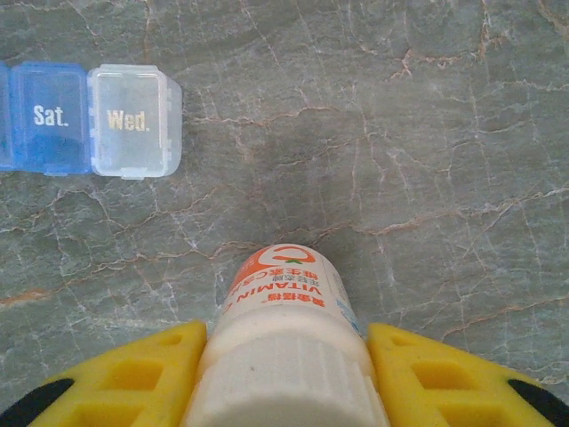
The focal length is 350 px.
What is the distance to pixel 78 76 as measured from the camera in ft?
0.407

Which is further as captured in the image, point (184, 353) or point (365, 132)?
point (365, 132)

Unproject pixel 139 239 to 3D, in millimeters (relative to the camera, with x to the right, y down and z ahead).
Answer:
(-67, 13, 156)

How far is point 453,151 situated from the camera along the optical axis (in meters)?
0.146

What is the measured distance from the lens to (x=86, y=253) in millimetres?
158

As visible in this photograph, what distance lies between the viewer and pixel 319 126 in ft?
0.479

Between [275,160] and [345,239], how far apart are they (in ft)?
0.151

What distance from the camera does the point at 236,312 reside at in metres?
0.086

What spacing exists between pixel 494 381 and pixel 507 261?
10.5 cm

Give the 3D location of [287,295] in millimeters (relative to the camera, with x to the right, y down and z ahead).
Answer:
(0, 22, 89)

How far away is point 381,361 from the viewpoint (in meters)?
0.080

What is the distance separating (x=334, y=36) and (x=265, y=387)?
13.1cm

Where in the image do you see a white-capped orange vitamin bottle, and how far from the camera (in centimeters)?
[289, 330], 7.7 centimeters

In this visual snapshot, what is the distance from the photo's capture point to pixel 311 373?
6.4 cm

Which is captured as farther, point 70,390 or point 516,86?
point 516,86

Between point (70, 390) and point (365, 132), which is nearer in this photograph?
point (70, 390)

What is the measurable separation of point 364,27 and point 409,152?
54 mm

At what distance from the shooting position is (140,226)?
15.5cm
